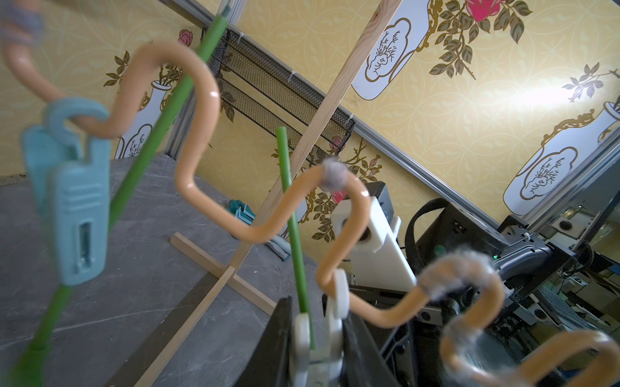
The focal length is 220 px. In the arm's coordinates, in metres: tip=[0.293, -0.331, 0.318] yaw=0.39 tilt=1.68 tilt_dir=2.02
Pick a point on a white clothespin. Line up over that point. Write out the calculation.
White clothespin: pixel (304, 338)
Spot straight below the gripper: (311, 309)
Offset right in the picture: about -0.007 m
Offset up in the picture: about -0.020 m
Picture right, in the arm's axes = (cos(yaw), sin(yaw)) = (cos(0.39), sin(0.39)) = (0.925, 0.380)
Picture up, in the arm's axes = (-sin(yaw), cos(yaw)) = (-0.380, 0.925)
Move = offset right * picture right + offset up * picture up = -0.007 * (0.925, 0.380) + (-0.020) * (-0.380, 0.925) = (0.001, -0.021) m
Goal = tip + move = (0.293, -0.331) + (0.001, -0.021) = (0.294, -0.352) m
Length of the move = sqrt(0.001^2 + (-0.021)^2) = 0.021 m
Lined up to begin with (within 0.02 m)? 0.021 >= 0.02, so no
